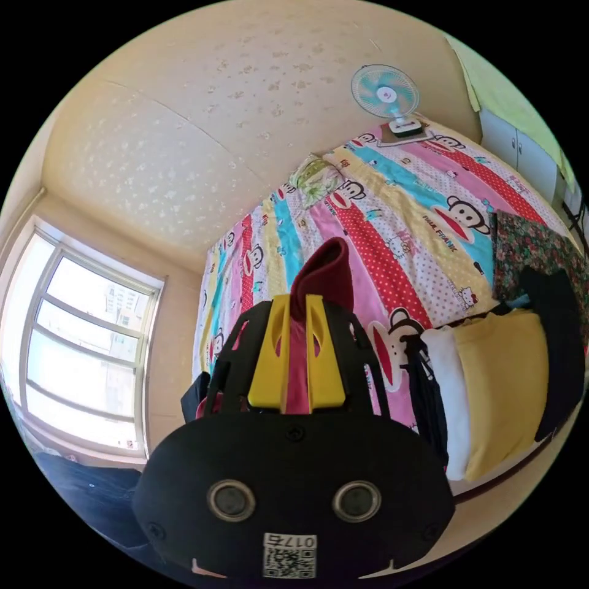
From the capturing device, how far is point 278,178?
104.0cm

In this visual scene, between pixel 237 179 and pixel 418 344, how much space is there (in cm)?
137.0

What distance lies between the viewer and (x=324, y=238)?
0.679 m

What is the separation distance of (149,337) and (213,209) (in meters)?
1.191

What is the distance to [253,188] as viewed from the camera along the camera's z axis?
1.084m

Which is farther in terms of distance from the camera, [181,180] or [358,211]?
[181,180]

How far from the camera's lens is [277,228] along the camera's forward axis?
91.2 centimetres

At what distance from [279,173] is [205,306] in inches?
42.53

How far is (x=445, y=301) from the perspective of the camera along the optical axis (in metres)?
0.332

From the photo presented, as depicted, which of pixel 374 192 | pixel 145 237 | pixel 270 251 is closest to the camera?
pixel 374 192

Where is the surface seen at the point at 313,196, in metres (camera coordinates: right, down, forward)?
(0.102, -0.548, 0.802)

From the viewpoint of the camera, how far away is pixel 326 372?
70 mm

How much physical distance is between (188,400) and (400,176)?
1.502 meters

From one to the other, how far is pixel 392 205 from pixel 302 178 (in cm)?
58.2

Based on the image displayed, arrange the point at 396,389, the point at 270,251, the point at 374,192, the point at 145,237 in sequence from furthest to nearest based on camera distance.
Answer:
1. the point at 145,237
2. the point at 270,251
3. the point at 374,192
4. the point at 396,389

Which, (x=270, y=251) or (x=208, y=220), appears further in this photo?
(x=208, y=220)

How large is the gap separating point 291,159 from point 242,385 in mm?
1310

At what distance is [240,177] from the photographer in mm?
999

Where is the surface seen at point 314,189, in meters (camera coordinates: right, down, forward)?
(0.106, -0.590, 0.794)

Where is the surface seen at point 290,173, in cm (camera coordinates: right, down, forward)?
(-2.7, -89.9, 101.5)

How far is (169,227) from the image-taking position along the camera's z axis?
123.9cm

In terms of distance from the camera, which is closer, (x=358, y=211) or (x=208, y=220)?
(x=358, y=211)

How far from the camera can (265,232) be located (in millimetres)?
973
